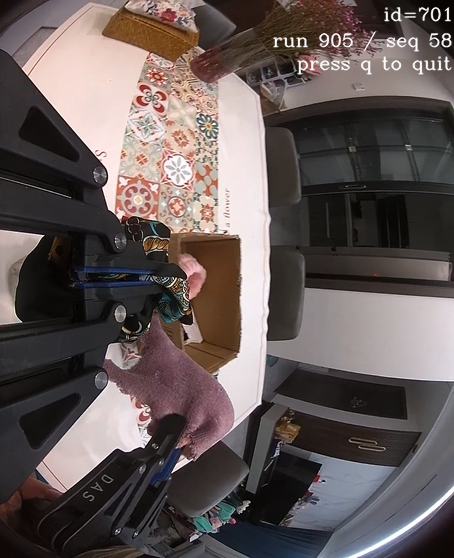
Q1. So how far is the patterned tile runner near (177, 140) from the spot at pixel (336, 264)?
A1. 150.7 centimetres

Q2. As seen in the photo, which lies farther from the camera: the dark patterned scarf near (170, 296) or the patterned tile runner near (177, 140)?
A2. the patterned tile runner

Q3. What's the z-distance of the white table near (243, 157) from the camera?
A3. 66.4 centimetres

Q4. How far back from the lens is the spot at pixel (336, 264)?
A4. 150.7 centimetres

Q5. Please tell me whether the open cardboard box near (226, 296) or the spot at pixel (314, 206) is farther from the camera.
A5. the spot at pixel (314, 206)

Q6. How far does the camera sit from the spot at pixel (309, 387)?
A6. 285.1 centimetres

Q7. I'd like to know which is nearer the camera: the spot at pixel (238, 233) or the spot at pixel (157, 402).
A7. the spot at pixel (157, 402)

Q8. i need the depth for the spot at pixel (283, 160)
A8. 76.8 centimetres

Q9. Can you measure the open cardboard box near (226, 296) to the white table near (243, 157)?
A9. 52.1 centimetres

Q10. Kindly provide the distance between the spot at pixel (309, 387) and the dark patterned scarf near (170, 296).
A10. 357.7 centimetres

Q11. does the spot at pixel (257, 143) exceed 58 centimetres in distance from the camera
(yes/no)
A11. yes

